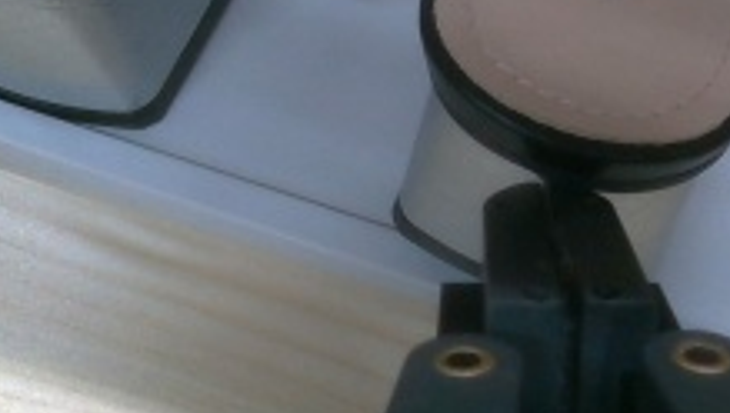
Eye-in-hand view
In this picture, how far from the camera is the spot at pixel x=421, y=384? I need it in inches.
It's 2.6 in away.

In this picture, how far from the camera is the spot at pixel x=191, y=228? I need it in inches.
It's 6.5 in away.

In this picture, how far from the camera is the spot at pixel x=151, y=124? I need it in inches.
It's 6.6 in away.

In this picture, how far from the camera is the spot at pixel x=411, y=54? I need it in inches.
It's 6.6 in away.

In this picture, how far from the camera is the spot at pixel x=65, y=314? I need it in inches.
It's 6.3 in away.

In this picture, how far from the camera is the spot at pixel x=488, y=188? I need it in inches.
It's 3.8 in away.

